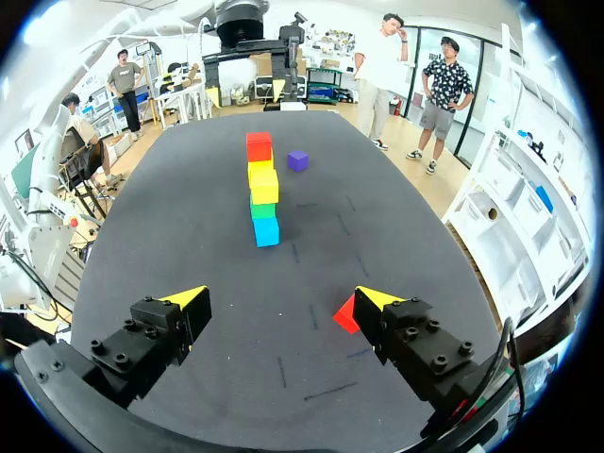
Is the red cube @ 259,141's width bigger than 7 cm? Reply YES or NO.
NO

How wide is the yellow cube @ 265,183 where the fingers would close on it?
About 3.1 cm, judging by the image.

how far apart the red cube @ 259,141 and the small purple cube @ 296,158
They're about 15.7 cm apart.

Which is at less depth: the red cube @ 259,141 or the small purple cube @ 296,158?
Going with the red cube.

